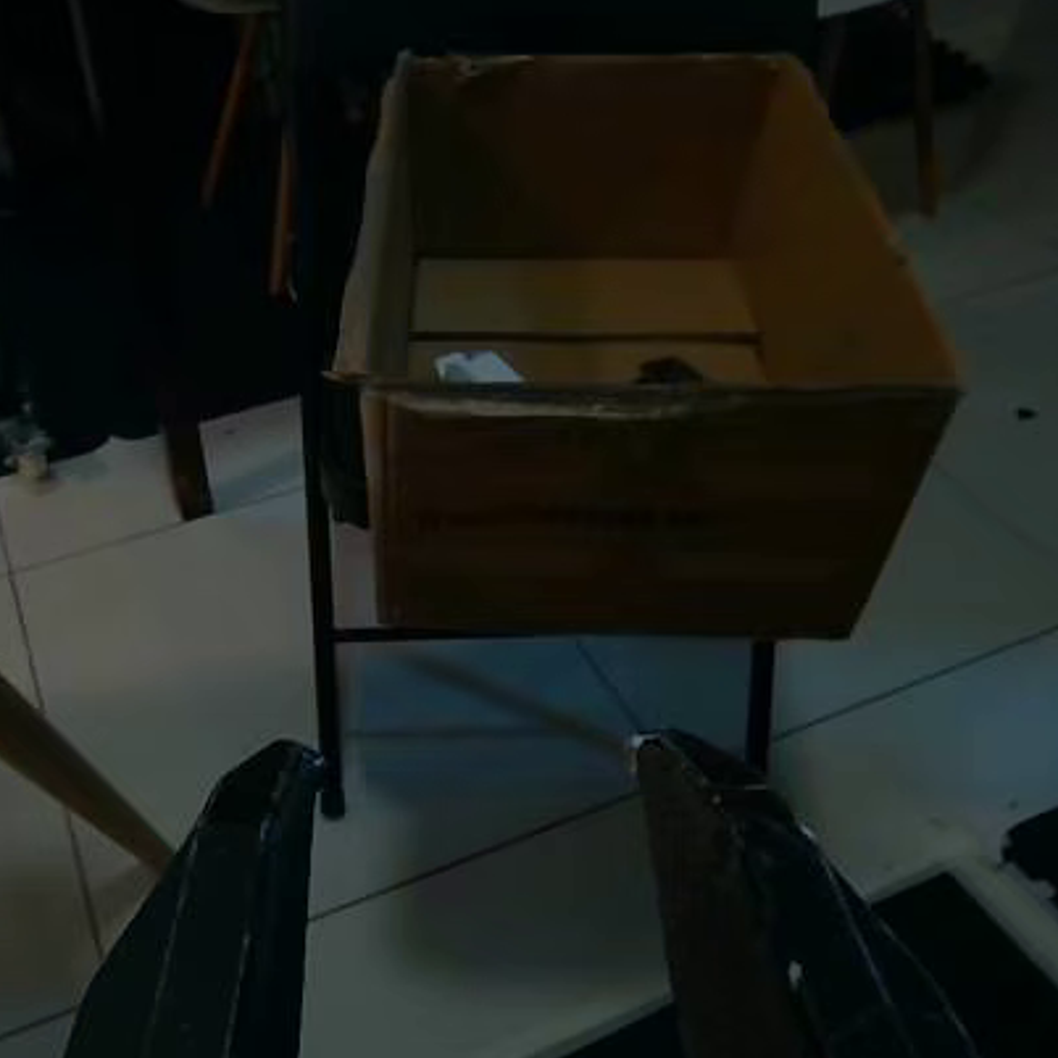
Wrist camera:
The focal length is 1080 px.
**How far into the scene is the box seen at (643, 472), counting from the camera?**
537 millimetres

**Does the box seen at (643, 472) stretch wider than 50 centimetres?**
No

